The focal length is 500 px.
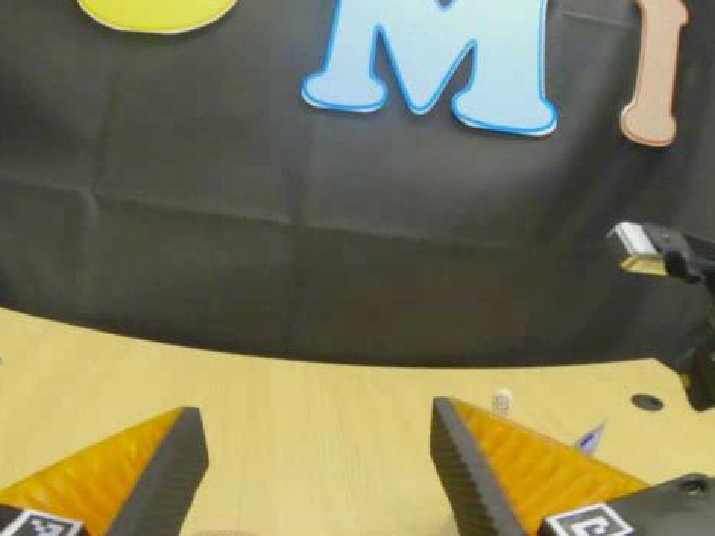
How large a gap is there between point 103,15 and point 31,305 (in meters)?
0.598

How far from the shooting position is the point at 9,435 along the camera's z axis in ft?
1.224

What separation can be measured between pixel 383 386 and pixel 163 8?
77.3 centimetres

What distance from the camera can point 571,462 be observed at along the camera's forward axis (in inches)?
4.27

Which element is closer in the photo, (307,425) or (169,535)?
(169,535)

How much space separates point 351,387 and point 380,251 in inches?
10.01

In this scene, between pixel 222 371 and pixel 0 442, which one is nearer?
pixel 0 442

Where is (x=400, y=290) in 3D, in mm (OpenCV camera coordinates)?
(70, 44, 802)

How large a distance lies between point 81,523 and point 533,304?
2.795ft

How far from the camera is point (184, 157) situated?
0.717 m

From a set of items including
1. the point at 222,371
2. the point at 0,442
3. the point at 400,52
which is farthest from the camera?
the point at 400,52

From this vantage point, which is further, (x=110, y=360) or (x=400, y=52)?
(x=400, y=52)

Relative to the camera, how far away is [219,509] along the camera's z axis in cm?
38.1

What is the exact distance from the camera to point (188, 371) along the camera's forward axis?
24.19 inches

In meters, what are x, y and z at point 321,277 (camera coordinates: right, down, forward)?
(-0.058, 0.018, 0.781)

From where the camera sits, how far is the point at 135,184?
28.10 inches

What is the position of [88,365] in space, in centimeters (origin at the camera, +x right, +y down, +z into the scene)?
(-33.9, 15.7, 55.2)

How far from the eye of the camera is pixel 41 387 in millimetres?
470

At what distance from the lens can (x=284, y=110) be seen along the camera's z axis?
719 millimetres

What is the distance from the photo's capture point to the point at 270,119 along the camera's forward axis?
2.361 ft

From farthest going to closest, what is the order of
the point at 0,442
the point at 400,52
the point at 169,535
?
1. the point at 400,52
2. the point at 0,442
3. the point at 169,535

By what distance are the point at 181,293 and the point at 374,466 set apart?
17.67 inches

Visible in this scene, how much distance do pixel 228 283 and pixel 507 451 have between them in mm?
691
